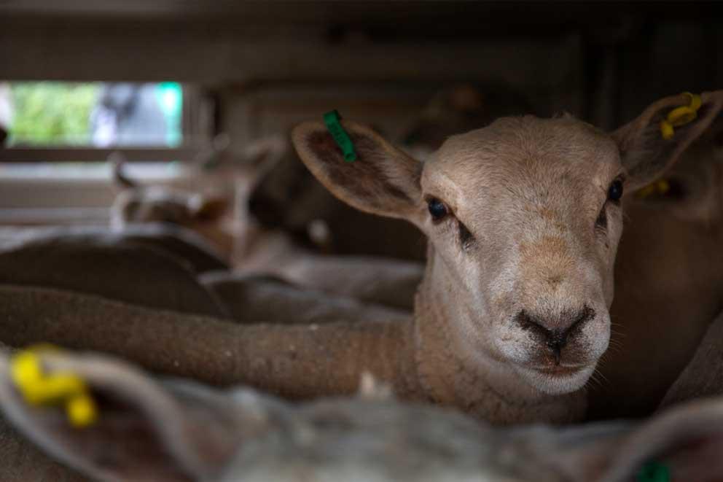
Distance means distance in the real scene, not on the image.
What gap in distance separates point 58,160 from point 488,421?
819cm

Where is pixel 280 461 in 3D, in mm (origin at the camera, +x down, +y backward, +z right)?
(285, -1120, -104)

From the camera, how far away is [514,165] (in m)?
2.20

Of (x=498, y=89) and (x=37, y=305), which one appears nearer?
(x=37, y=305)

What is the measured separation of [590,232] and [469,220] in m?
0.31

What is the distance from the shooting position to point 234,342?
2.55 meters

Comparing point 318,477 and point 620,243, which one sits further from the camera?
point 620,243

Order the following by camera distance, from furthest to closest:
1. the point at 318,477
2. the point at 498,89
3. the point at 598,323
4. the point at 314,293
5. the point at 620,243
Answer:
the point at 498,89, the point at 314,293, the point at 620,243, the point at 598,323, the point at 318,477

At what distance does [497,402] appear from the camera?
90.5 inches

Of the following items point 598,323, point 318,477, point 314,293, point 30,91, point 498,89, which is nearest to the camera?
point 318,477

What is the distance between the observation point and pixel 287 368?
2.52m

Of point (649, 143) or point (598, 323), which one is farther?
point (649, 143)

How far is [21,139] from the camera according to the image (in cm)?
1061

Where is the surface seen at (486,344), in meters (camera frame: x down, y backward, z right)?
(0.26, -2.16, 0.31)

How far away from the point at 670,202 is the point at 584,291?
2.07 metres

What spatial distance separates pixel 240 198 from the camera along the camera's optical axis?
802 cm

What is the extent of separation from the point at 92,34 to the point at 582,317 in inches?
323

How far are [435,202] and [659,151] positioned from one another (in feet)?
2.49

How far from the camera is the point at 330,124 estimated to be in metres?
2.44

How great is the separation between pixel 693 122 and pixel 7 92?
29.7ft

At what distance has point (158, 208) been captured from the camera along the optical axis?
281 inches

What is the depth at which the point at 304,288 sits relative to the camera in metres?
4.25

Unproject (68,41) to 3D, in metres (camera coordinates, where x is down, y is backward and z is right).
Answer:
(-2.07, -8.97, -3.04)
